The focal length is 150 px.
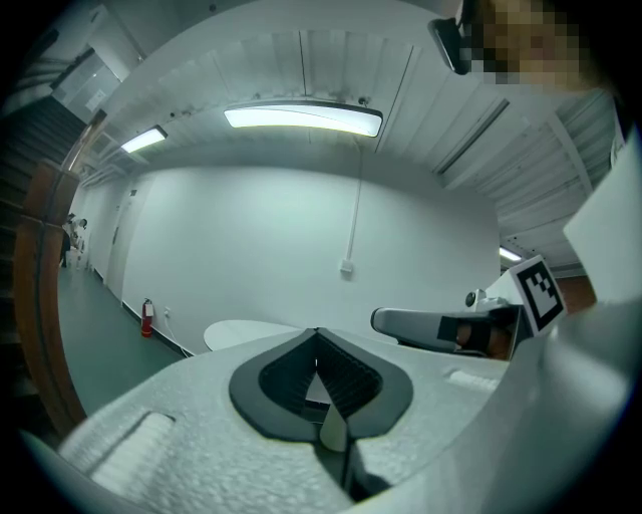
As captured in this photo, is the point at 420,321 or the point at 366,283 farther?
the point at 366,283

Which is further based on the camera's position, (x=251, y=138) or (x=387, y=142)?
(x=251, y=138)

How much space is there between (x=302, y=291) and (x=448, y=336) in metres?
1.183

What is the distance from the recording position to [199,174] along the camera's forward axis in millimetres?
1446

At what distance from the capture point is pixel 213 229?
52.39 inches

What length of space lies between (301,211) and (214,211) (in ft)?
3.084

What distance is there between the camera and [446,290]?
1.186 meters

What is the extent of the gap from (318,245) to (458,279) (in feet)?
4.736

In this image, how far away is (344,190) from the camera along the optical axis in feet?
4.406

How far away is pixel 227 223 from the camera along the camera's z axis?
1.334 meters

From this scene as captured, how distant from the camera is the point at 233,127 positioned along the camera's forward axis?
4.294 feet

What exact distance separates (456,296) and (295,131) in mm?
2387

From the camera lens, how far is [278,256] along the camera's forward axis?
1.272 metres

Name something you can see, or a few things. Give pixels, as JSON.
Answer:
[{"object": "fire extinguisher", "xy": [146, 318]}]

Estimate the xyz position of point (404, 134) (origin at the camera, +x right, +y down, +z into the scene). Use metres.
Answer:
(0.806, -1.163, 1.101)

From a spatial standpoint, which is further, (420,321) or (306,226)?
(306,226)

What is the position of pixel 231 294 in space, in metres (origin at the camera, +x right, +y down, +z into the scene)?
(-0.807, 0.354, 1.238)

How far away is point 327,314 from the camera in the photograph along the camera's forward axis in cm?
119.4
